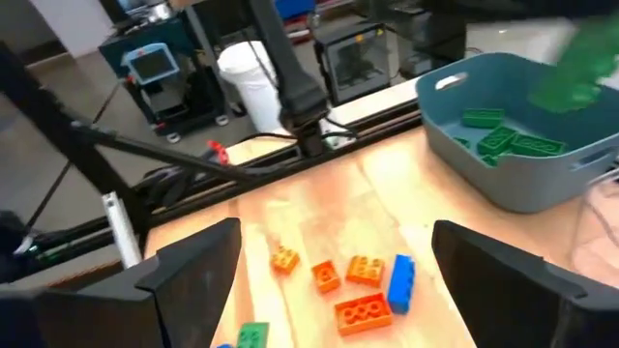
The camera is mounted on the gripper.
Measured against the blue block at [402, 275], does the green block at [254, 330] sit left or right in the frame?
left
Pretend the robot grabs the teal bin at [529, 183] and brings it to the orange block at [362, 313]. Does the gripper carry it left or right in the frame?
left
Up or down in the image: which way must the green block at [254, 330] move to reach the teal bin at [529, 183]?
up
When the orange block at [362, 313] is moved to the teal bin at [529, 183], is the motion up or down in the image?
up
